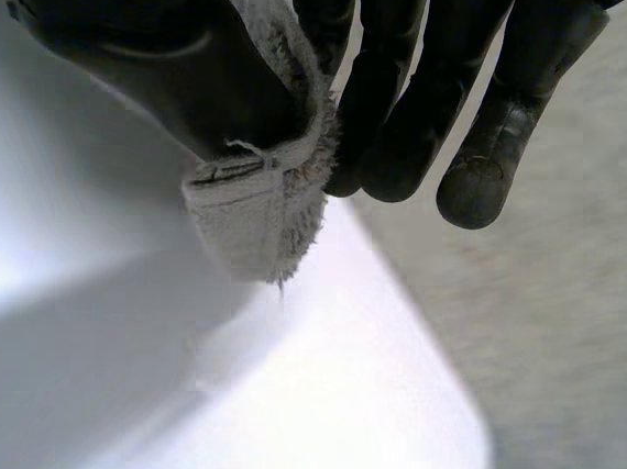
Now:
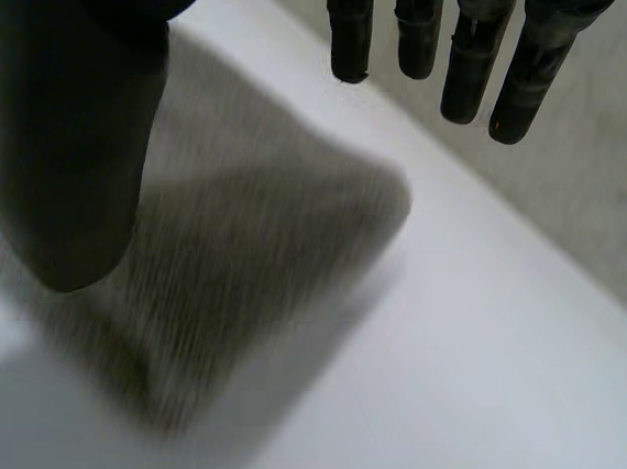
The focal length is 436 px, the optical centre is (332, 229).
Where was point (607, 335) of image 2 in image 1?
[409, 380]
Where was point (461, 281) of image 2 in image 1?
[265, 295]
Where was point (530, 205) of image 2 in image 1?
[383, 237]
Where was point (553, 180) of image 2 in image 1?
[408, 218]
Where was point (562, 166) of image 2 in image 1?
[418, 207]
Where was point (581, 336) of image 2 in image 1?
[378, 376]
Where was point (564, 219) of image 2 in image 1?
[410, 258]
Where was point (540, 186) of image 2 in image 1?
[395, 220]
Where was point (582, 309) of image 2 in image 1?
[394, 349]
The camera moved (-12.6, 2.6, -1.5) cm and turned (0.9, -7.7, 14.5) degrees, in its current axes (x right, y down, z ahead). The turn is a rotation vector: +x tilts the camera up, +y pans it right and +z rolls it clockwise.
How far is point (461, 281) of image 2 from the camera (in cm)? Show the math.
In image 1: (265, 295)
Lens distortion: small
Without the rotation = (265, 295) rotated by (-0.9, 7.7, -14.5) degrees = (343, 309)
Disparity in x = 343 − 461 = -118 px
Pixels from centre = 343 − 332 = 11 px
Depth = (focal length × move right − pixels from centre × move ahead) ÷ disparity = (436 × (-12.6) − 11 × (-1.5)) ÷ (-118) = (-5493.6 − (-16.5)) ÷ (-118) = -5477.1 ÷ (-118) = 46.4 cm
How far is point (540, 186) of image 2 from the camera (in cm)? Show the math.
In image 1: (395, 220)
Lens distortion: small
Without the rotation = (395, 220) rotated by (-0.9, 7.7, -14.5) degrees = (452, 203)
Disparity in x = 452 − 540 = -88 px
Pixels from centre = 452 − 332 = 120 px
Depth = (focal length × move right − pixels from centre × move ahead) ÷ disparity = (436 × (-12.6) − 120 × (-1.5)) ÷ (-88) = (-5493.6 − (-180)) ÷ (-88) = -5313.6 ÷ (-88) = 60.4 cm
